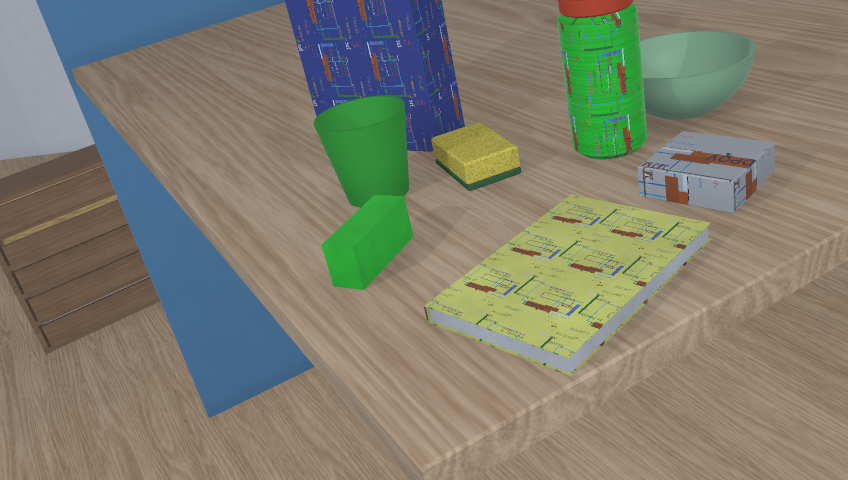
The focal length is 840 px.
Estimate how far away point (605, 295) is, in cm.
56.7
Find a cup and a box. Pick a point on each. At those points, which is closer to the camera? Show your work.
Cup: at (367, 148), depth ≈ 75.4 cm
Box: at (707, 170), depth ≈ 66.6 cm
Compare the depths: 66.6 < 75.4
Answer: box
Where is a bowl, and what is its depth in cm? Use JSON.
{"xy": [690, 61], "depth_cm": 88.7}
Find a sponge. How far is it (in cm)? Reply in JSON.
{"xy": [476, 156], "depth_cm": 77.8}
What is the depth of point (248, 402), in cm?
200.8
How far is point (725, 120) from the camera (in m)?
0.809
